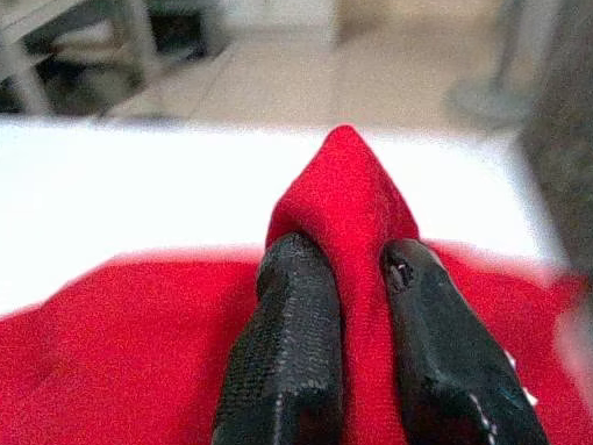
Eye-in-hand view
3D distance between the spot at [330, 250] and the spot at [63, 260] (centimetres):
20.2
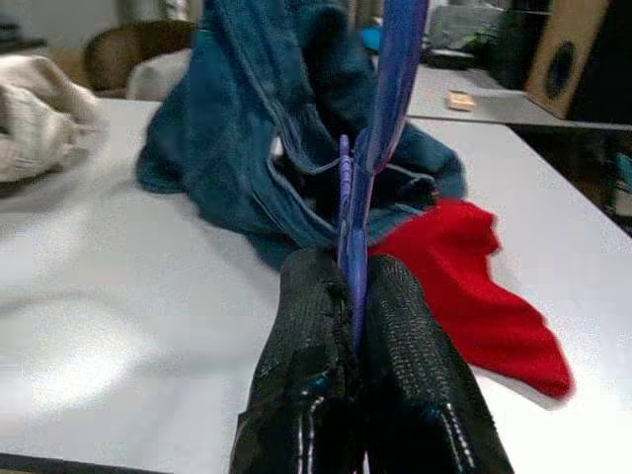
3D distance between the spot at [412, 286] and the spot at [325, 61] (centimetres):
30.2
